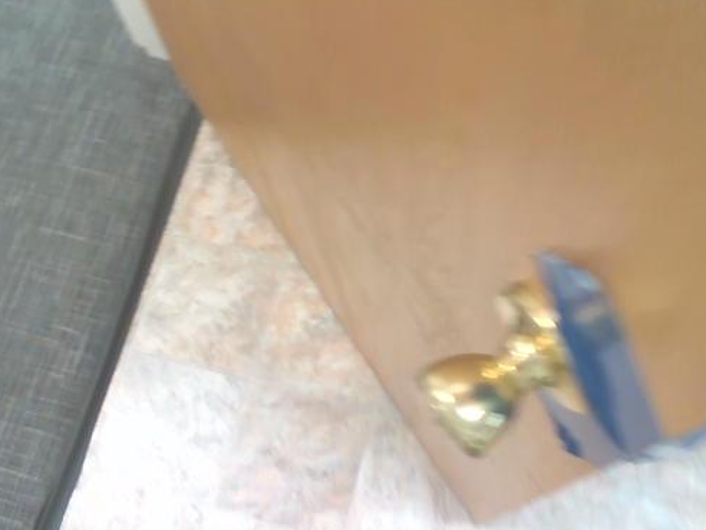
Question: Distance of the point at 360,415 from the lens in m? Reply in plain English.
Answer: That's 1.26 m.

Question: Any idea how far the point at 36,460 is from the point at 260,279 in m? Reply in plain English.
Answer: 0.42 m

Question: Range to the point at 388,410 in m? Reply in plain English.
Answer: Its depth is about 1.26 m.

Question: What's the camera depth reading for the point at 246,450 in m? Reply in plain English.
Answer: Around 1.25 m.

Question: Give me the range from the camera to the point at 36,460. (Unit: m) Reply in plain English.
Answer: Looks like 1.26 m.

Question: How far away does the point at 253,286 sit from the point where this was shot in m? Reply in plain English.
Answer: Close to 1.33 m.

